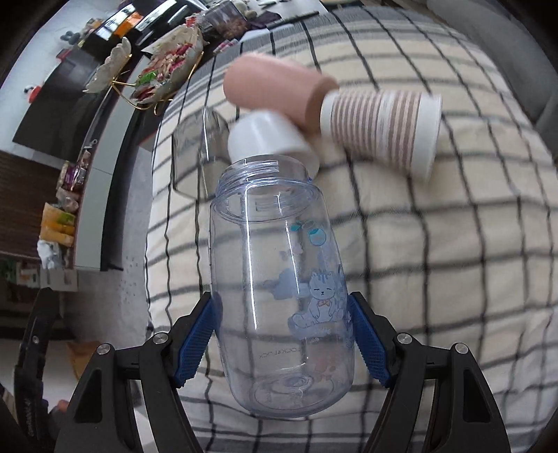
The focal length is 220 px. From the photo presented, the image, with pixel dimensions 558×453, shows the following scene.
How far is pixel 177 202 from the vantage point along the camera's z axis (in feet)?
0.856

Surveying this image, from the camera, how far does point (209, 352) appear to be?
0.212m

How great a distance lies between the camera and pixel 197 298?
227 mm

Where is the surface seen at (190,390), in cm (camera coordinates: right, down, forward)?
(-11.8, 19.3, 20.7)

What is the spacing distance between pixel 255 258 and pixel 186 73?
1.856 ft

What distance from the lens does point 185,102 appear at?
0.303m

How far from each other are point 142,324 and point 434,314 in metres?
1.390

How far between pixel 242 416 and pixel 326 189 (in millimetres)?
264

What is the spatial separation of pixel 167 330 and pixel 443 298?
1.047 ft

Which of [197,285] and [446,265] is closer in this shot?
[446,265]

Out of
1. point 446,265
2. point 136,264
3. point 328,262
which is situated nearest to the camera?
point 328,262

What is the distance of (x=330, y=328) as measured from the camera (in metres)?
0.090

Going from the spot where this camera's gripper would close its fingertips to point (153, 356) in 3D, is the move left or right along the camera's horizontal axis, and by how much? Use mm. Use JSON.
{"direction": "left", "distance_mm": 49}

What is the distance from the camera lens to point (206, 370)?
20.9 centimetres

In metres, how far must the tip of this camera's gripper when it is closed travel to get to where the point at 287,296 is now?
0.039

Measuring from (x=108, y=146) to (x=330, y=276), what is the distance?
171.2 centimetres

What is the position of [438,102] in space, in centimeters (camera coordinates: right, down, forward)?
(10.2, -9.0, 9.0)

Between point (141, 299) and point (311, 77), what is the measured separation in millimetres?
1340

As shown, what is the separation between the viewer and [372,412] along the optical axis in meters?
0.139

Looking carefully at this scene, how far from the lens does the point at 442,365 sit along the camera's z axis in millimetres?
56

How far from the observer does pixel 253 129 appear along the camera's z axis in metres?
0.150

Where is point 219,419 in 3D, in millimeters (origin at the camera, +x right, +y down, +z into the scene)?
(-78, 223, 188)

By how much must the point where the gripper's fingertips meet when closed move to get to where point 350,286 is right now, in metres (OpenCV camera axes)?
(0.054, 0.001, 0.037)

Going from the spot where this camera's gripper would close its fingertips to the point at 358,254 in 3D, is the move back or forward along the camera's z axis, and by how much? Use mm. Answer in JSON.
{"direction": "forward", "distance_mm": 38}

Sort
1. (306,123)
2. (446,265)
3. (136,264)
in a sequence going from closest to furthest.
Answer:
(446,265)
(306,123)
(136,264)

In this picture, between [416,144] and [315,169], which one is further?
[315,169]

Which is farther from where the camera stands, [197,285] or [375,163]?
[197,285]
